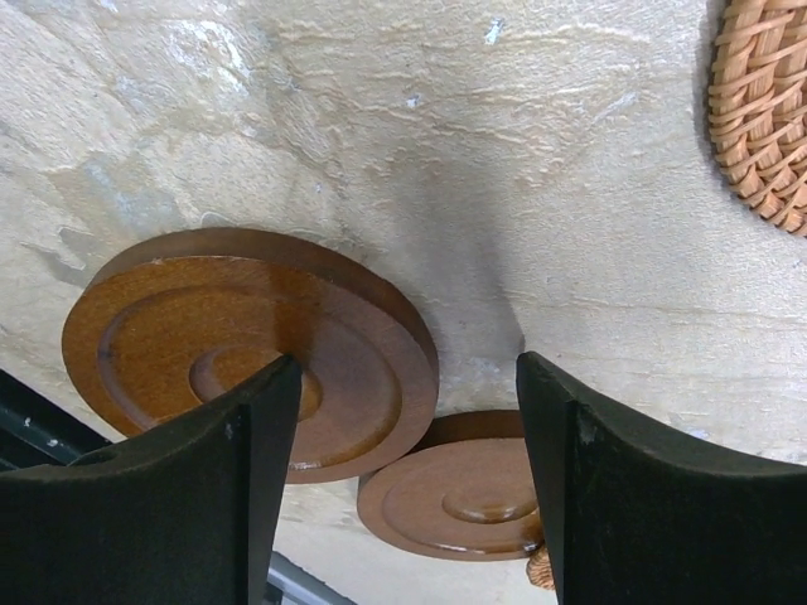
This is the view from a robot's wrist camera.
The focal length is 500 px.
Give the lateral move that would center the gripper on the woven coaster at pixel <758, 106>. No need to be exact. Say it as you would aloud. Right three inches
Give the lateral move that would center the gripper on the smooth brown coaster at pixel <189, 311>. No need to be exact. Say it as you would aloud. Left two inches
